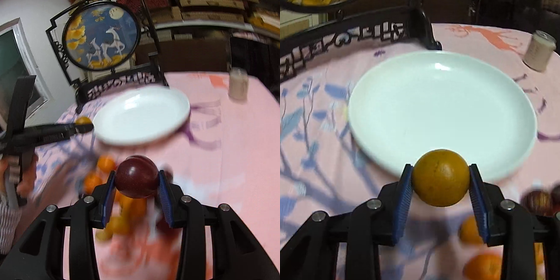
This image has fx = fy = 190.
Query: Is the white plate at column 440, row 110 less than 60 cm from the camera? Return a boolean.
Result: true
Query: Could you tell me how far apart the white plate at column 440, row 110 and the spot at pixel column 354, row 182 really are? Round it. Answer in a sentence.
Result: The straight-line distance between the white plate at column 440, row 110 and the spot at pixel column 354, row 182 is 15 cm.
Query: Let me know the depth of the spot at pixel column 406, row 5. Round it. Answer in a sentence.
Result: From the viewpoint of this photo, the spot at pixel column 406, row 5 is 33 cm away.
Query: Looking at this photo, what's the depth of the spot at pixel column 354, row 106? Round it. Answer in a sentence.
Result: Relative to the camera, the spot at pixel column 354, row 106 sits at a depth of 23 cm.
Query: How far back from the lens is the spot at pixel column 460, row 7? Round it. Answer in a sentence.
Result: The camera sees the spot at pixel column 460, row 7 at a depth of 88 cm.
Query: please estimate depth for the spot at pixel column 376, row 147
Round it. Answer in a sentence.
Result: Measured from the camera, the spot at pixel column 376, row 147 is 20 cm away.
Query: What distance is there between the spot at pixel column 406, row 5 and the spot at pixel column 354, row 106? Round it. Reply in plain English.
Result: Straight-line distance, the spot at pixel column 406, row 5 to the spot at pixel column 354, row 106: 27 cm.
